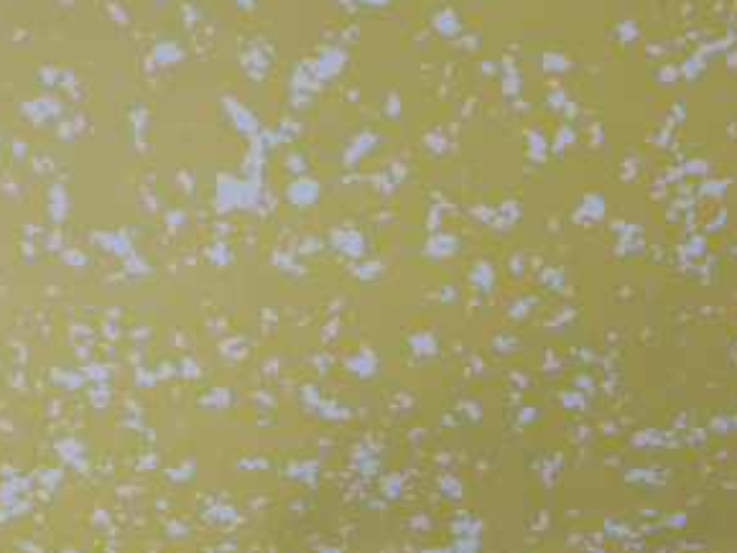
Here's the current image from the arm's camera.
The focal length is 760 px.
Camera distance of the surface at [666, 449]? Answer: around 14.2 cm
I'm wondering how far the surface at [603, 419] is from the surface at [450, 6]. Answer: around 7.8 cm
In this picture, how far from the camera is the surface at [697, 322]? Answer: around 13.4 cm
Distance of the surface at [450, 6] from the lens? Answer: around 12.2 cm
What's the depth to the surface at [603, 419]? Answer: around 14.1 cm
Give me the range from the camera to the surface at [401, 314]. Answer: around 13.8 cm
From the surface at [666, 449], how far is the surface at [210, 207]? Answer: around 9.6 cm
